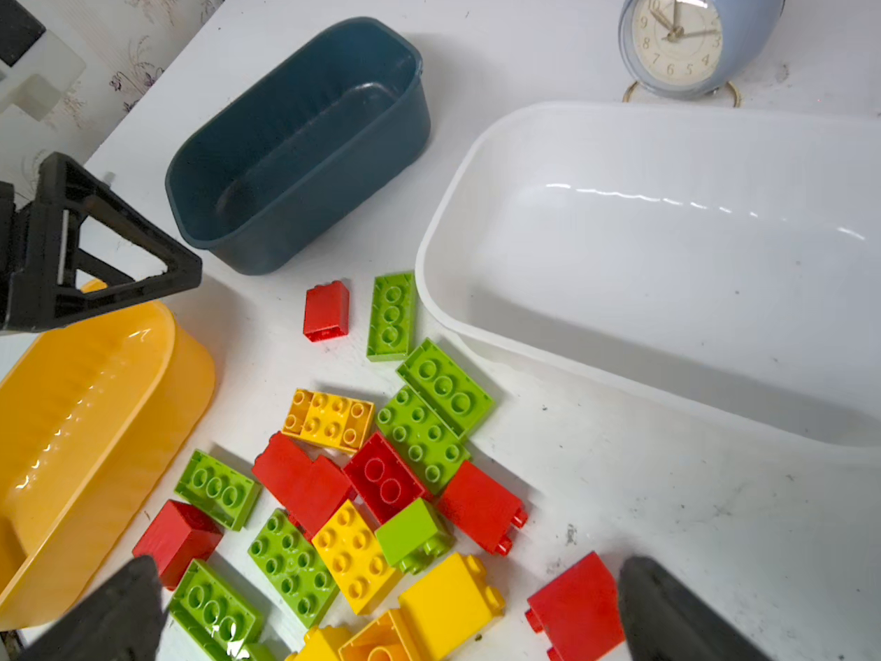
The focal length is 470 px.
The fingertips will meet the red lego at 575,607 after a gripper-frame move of 3.4 inches right, 4.6 inches down and 2.7 inches forward.
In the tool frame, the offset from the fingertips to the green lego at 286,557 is 2.3 inches left, 6.8 inches down and 5.4 inches forward.
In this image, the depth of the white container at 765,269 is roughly 10.7 inches.
